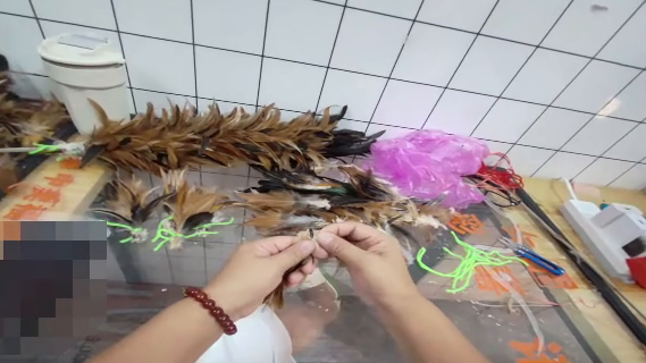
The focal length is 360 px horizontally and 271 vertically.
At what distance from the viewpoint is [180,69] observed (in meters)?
0.596

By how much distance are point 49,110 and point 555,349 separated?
0.789 meters

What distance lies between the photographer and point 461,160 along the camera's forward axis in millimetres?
605

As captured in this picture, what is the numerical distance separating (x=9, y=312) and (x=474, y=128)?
0.739 meters

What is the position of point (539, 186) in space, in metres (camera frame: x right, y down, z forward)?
(0.465, 0.019, 0.781)

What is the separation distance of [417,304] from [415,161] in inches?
13.20

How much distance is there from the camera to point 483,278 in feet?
1.462

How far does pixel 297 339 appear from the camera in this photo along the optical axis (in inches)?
37.71

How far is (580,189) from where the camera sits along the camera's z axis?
31.85 inches

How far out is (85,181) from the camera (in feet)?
1.533

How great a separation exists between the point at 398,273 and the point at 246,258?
137 mm

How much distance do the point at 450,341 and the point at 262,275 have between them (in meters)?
0.172

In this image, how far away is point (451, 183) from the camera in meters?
0.566

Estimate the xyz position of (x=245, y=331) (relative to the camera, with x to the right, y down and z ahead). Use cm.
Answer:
(-9.5, 24.3, 40.3)

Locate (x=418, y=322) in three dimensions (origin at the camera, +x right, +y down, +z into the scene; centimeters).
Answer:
(8.3, 16.3, 28.9)

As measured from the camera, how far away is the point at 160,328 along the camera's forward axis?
0.241 m

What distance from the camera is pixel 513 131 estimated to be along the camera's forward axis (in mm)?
703
